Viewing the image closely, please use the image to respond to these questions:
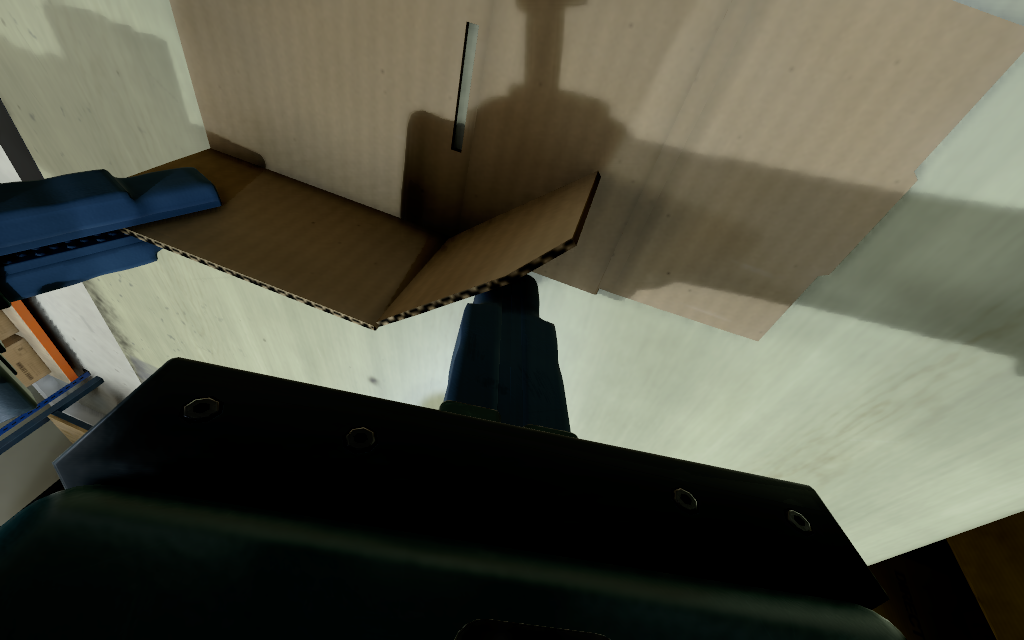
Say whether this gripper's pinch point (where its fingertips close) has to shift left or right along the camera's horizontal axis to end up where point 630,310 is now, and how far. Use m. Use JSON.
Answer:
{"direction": "right", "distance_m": 0.062}

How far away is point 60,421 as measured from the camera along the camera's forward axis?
2.276 meters

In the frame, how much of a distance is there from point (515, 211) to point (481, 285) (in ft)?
0.203

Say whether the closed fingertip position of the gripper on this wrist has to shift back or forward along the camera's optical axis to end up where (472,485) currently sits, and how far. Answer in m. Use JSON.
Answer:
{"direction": "back", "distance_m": 0.096}

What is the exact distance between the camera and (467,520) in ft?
0.170

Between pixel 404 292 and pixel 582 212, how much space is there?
3.03 inches

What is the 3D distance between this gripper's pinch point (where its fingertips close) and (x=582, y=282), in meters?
0.059

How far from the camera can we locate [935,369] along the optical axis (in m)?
0.177

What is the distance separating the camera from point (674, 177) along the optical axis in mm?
157

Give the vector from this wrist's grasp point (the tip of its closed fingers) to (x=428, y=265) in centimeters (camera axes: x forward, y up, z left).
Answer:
(2.6, 1.4, 3.4)

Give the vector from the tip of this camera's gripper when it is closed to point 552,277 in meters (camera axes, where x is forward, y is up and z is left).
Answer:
(0.049, 0.011, -0.023)

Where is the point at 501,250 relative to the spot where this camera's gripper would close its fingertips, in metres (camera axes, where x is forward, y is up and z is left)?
(-0.009, 0.014, 0.001)

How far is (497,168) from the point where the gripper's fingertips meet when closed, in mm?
60

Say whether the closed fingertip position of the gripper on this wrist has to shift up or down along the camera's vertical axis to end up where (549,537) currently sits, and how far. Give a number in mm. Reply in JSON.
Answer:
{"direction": "down", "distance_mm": 38}

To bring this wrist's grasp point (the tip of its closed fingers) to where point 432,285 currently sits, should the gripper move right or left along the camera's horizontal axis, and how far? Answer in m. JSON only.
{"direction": "left", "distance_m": 0.027}

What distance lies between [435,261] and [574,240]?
0.077 m

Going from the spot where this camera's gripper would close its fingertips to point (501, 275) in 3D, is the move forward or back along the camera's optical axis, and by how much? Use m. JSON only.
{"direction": "back", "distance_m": 0.029}

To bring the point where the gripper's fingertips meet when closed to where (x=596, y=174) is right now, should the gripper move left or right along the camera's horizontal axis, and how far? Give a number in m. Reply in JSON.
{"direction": "right", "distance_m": 0.035}

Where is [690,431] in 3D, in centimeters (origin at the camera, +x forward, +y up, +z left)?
(24.3, -6.6, -10.6)

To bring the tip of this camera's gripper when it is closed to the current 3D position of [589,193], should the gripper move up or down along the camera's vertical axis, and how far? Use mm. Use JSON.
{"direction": "up", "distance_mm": 35}
